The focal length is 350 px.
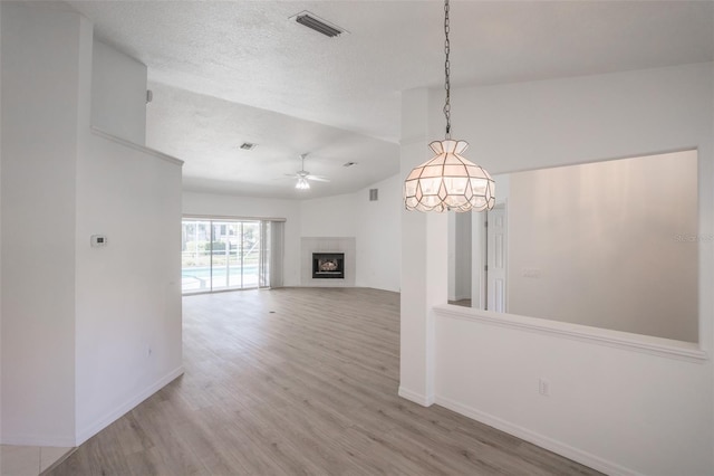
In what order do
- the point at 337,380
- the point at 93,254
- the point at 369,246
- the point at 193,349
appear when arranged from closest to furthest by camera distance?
the point at 93,254, the point at 337,380, the point at 193,349, the point at 369,246

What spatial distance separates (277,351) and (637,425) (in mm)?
4007

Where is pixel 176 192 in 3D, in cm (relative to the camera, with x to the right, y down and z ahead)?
(-205, -51, 403)

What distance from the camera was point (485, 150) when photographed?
3.25 metres

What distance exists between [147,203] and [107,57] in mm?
1326

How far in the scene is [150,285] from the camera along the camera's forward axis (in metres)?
3.59

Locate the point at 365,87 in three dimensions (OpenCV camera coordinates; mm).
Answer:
(83, -1494, 3527)

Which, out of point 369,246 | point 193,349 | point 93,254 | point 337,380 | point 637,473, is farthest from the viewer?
point 369,246

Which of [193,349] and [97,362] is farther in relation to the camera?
[193,349]

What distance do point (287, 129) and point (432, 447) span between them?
4.89 meters

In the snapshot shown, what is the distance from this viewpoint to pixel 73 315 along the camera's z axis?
2631 millimetres

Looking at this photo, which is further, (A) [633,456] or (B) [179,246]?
(B) [179,246]

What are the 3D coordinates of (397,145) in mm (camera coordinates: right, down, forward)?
(816, -1845, 7098)

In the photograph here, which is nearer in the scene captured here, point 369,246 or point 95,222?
point 95,222

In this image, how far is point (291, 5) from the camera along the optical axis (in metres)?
2.23

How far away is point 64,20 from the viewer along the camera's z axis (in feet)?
8.59

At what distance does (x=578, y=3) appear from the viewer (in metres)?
1.95

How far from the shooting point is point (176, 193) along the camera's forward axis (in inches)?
159

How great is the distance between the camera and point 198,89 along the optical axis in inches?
155

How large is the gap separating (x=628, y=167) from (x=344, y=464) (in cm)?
432

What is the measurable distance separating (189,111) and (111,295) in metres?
3.02

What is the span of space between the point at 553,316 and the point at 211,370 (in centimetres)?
439

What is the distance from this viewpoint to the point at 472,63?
281 cm
